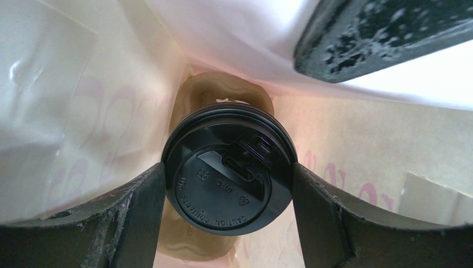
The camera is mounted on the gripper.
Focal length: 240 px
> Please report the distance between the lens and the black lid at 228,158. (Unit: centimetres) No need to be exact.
Around 14 cm
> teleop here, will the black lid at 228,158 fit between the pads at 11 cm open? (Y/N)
Y
